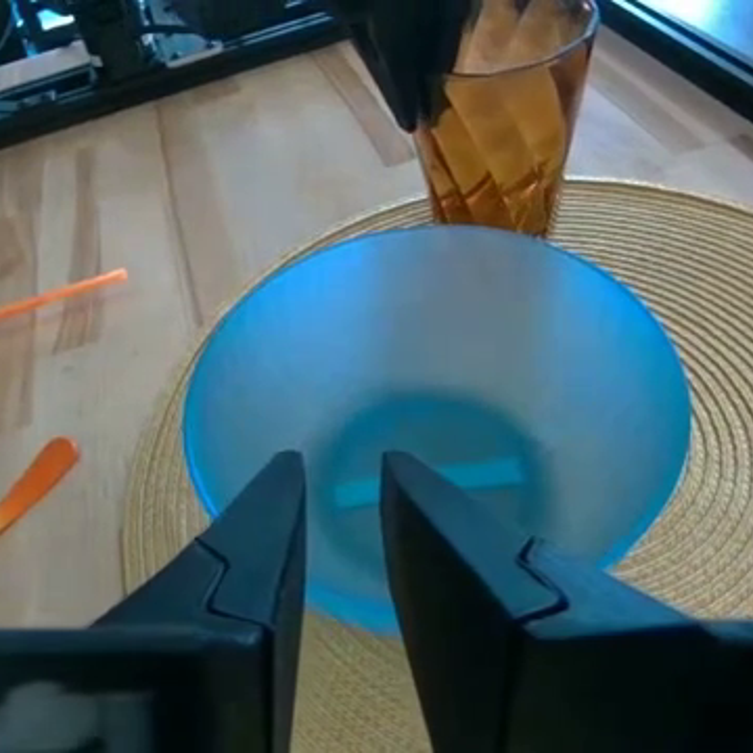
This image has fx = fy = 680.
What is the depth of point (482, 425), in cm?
30.3
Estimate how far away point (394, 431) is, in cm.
31.0
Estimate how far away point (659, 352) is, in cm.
23.1
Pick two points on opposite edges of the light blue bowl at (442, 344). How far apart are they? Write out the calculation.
Real size: about 16.9 cm
Opposite edges: (197, 491), (670, 343)
Size in the image = sqrt((670 - 197)^2 + (491 - 343)^2) = 496 px
